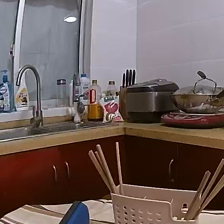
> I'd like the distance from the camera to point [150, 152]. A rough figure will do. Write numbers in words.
forty-four inches
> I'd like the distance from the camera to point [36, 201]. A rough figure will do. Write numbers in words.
thirty-nine inches
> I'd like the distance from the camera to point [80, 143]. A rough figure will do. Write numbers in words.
forty-four inches
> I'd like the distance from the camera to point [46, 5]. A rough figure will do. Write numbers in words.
sixty-eight inches
